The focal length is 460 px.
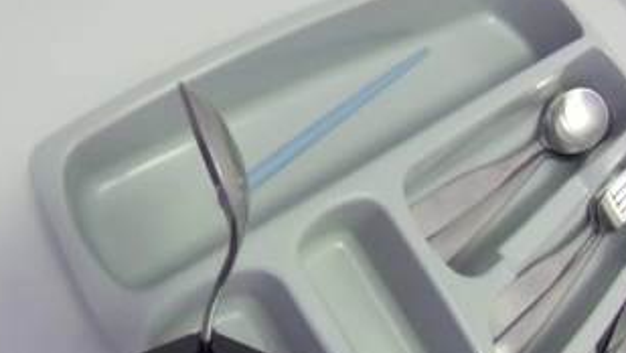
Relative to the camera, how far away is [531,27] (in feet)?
1.033

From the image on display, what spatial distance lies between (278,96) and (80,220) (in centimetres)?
12.2

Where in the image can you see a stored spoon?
(560, 128)

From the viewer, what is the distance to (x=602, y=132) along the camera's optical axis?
0.284 m

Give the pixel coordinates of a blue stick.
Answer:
(339, 114)

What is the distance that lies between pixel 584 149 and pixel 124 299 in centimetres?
29.9

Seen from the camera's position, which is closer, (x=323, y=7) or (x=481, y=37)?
(x=323, y=7)

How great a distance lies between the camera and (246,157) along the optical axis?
0.754ft

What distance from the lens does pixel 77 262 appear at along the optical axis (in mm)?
159

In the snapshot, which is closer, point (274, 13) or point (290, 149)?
point (290, 149)

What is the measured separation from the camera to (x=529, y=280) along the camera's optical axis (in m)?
0.233

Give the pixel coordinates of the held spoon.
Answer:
[227, 195]

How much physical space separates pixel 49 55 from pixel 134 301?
17.0cm

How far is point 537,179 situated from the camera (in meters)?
0.270

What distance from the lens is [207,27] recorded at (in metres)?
0.268

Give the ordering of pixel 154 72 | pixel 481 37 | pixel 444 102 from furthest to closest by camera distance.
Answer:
1. pixel 481 37
2. pixel 444 102
3. pixel 154 72

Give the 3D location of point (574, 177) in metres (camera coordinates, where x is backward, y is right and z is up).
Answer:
(-0.250, 0.162, 0.003)

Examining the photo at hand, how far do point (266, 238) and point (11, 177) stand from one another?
0.139 m

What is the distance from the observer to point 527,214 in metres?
0.247

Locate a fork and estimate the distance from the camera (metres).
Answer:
(604,203), 0.266 metres

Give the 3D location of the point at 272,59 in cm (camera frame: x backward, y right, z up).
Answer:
(-22.4, -1.9, 5.8)
